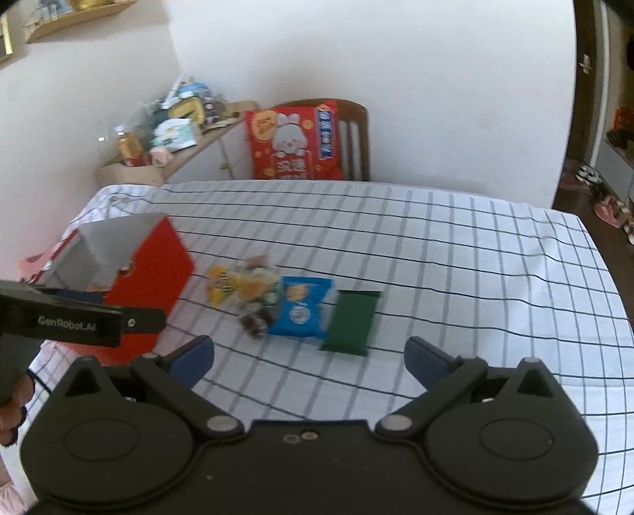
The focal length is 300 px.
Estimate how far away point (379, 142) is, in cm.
104.9
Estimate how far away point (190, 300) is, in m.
0.40
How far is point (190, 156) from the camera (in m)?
0.79
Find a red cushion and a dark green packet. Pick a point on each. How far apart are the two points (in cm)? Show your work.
Red cushion: pixel (293, 142), depth ≈ 99.4 cm
Dark green packet: pixel (351, 326), depth ≈ 31.3 cm
Difference across the image ≈ 53.3 cm
Depth difference = 99.4 − 31.3 = 68.1 cm
Straight-line distance = √(difference across the image² + depth difference²) = √(53.3² + 68.1²) = 86.5 cm
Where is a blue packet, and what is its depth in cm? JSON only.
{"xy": [300, 317], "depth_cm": 30.7}
